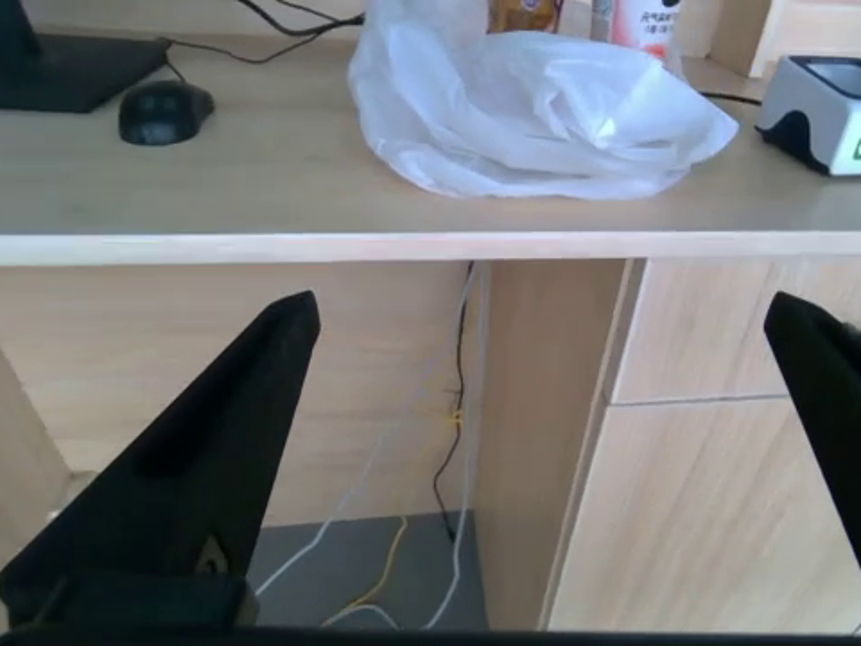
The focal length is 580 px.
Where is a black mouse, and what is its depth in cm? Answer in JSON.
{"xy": [165, 110], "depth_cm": 40.5}
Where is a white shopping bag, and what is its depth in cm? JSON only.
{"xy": [540, 108], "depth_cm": 27.8}
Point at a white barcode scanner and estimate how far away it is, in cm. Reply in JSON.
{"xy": [854, 110], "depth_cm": 42.8}
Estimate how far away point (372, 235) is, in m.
0.32
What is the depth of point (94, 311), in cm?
82.9
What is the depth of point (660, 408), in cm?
47.2
